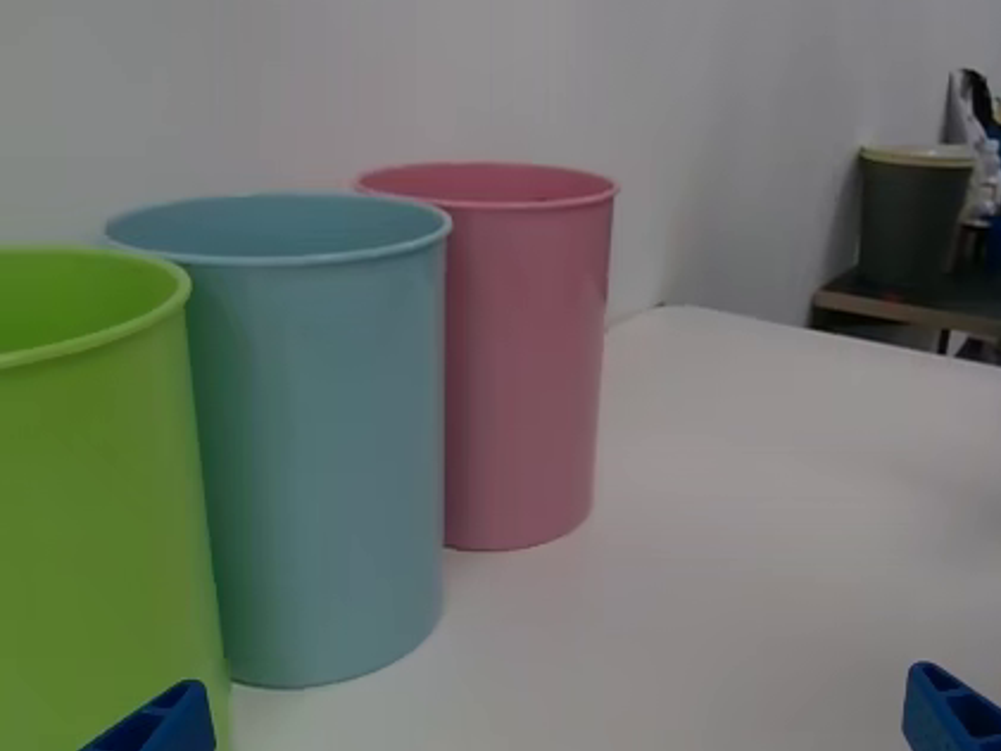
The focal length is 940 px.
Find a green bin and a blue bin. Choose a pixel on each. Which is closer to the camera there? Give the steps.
Green bin: at (105, 554), depth ≈ 31.4 cm
Blue bin: at (319, 360), depth ≈ 40.6 cm
Depths: 31.4 < 40.6
Answer: green bin
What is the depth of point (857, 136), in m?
1.674
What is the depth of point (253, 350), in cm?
39.7
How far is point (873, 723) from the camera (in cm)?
46.0
